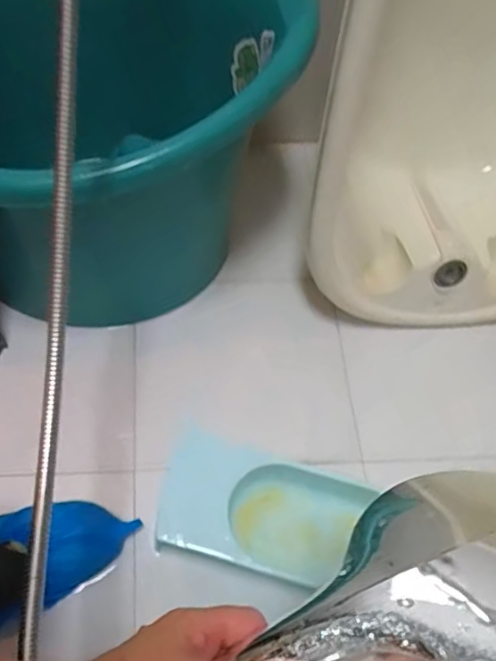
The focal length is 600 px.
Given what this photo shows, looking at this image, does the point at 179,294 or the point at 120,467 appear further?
the point at 179,294

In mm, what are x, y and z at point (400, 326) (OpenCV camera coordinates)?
(215, -3, 878)

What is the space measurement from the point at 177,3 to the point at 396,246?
17.04 inches

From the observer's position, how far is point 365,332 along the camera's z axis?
0.872 metres

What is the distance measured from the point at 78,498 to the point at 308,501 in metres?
0.287

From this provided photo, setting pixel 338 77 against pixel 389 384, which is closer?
pixel 338 77

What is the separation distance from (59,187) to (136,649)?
0.307 meters

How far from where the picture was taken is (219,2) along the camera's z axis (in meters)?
0.829

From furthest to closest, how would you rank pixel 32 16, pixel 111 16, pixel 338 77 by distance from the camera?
1. pixel 111 16
2. pixel 32 16
3. pixel 338 77

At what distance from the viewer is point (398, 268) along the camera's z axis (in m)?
0.851

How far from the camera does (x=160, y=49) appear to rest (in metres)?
0.901

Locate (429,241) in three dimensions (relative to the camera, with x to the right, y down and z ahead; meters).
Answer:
(0.253, -0.122, 0.879)

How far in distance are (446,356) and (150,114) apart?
60.8 cm

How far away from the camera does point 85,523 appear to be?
66.2 cm

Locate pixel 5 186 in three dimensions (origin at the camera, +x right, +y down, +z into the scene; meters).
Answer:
(-0.229, -0.134, 0.557)

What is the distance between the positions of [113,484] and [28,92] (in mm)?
568

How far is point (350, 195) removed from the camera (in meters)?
0.785

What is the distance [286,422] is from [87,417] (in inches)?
10.52

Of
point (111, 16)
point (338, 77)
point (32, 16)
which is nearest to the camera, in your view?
point (338, 77)

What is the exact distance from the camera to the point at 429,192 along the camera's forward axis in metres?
0.907

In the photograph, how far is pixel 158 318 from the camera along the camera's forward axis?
858 millimetres

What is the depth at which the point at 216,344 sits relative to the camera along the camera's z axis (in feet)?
2.770
